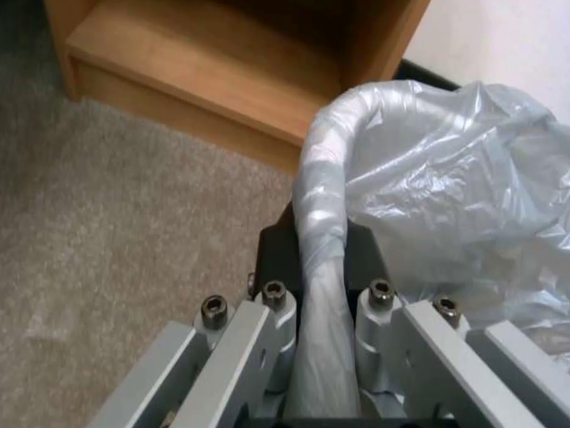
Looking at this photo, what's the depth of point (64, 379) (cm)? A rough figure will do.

Close to 27 centimetres.

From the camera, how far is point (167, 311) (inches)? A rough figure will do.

I'd say 13 inches.

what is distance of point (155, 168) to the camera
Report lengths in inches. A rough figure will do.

The camera is 16 inches from point (155, 168).

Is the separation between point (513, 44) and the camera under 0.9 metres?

Yep

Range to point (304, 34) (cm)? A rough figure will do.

Point (304, 34) sits about 54 centimetres away.

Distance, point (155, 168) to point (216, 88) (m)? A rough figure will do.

Looks like 0.12 metres.

